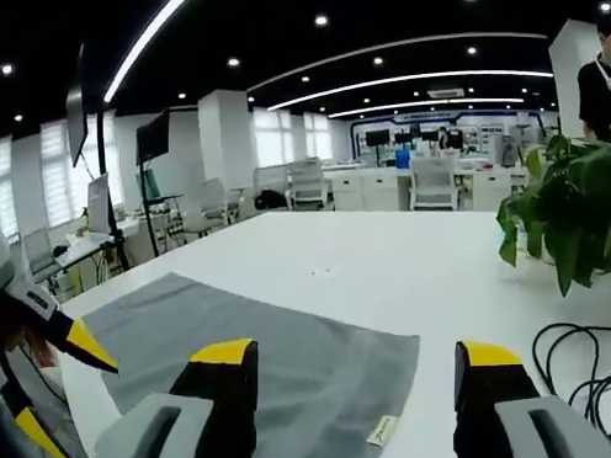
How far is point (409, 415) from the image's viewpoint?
0.684 ft

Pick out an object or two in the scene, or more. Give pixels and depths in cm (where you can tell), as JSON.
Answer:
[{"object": "potted green plant", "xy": [594, 206]}, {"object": "towel", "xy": [311, 366], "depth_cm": 32.0}]

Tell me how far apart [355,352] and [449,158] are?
2.661 m

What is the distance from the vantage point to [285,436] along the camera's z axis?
214 mm

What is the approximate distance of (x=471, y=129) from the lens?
16.249 feet

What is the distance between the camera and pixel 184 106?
4698 millimetres

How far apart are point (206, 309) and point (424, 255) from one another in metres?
0.522

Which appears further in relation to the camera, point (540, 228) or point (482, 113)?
point (482, 113)

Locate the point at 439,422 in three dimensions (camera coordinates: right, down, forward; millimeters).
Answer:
(127, 203, 186)

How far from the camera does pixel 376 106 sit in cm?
574.8

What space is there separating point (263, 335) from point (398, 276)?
0.301 meters

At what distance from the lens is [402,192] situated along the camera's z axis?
279.6cm

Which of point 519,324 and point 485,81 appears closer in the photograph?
point 519,324

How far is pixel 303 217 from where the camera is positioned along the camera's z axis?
4.009 ft

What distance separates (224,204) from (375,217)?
10.109 feet

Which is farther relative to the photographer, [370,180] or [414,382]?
[370,180]

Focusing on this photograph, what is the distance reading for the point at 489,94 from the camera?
174.58 inches

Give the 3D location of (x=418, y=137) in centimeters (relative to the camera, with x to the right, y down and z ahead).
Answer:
(243.3, -205.7, 511.3)
